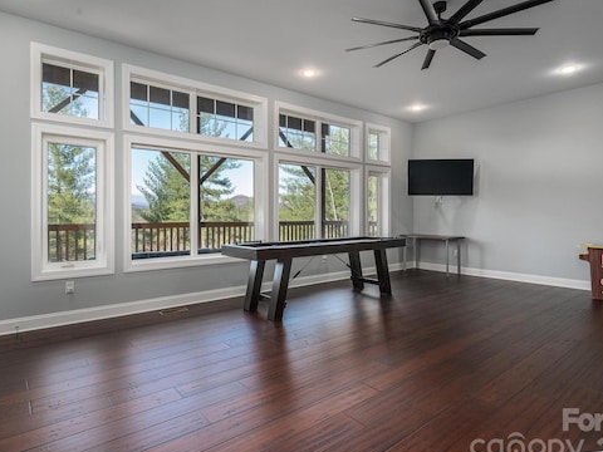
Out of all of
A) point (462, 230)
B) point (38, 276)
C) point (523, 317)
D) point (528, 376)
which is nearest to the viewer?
point (528, 376)

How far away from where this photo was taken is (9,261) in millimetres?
3514

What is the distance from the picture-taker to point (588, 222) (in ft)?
18.8

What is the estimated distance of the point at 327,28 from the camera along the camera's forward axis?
3795 mm

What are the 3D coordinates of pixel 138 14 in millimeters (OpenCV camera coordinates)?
(-1519, -1976, 3475)

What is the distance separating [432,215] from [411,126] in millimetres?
1885

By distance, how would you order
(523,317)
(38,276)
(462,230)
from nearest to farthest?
(38,276) < (523,317) < (462,230)

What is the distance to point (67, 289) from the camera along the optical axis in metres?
3.83

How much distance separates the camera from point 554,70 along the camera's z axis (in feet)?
16.4

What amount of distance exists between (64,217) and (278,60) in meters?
2.99

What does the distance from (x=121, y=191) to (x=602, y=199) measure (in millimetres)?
6454

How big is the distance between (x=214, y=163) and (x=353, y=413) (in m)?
3.70

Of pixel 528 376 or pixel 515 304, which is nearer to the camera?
pixel 528 376

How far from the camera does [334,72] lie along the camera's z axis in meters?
5.01

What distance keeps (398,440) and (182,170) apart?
12.6 ft

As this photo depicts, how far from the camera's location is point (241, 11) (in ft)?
11.4

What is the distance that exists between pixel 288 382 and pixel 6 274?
2855 millimetres

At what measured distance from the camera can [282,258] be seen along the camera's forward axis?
13.3 ft

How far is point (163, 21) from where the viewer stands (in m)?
3.63

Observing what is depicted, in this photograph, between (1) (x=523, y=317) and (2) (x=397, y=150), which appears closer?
(1) (x=523, y=317)

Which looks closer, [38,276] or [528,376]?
[528,376]

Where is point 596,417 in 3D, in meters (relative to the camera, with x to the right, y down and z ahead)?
(1.66, 1.08, 2.25)

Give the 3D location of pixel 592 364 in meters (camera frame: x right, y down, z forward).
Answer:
(2.20, 1.05, 3.01)
